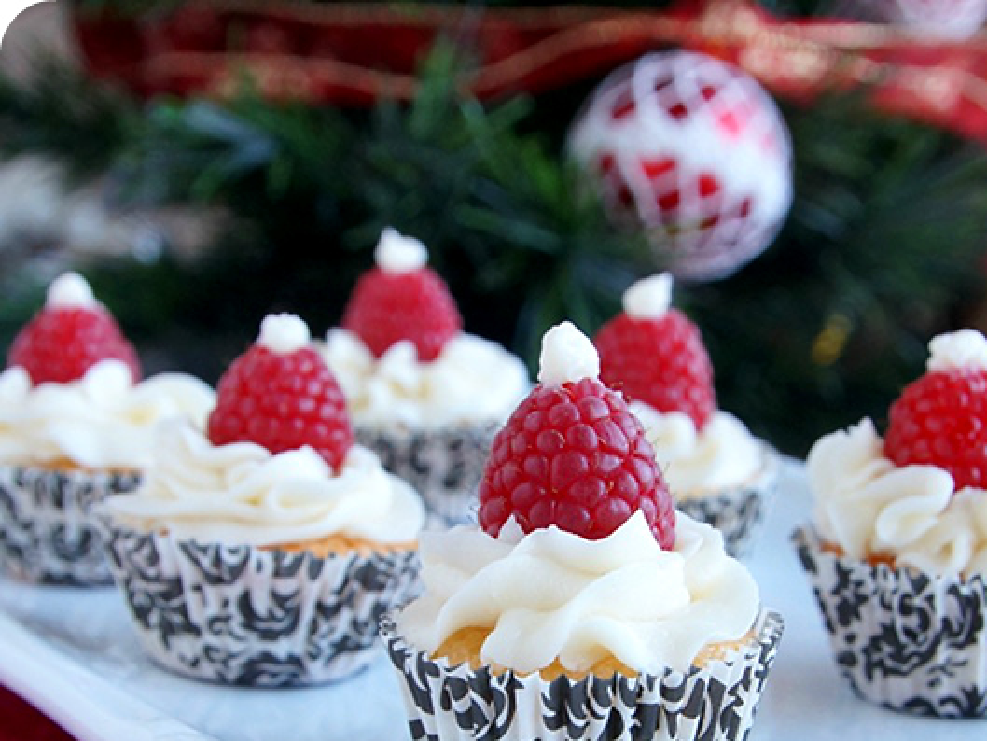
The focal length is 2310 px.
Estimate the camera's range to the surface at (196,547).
318 millimeters
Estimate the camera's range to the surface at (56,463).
360 millimeters
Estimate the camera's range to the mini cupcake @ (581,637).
262 millimeters
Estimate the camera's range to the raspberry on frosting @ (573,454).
264 millimeters
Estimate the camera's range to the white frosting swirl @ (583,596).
261 millimeters
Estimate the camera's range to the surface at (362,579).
324 millimeters
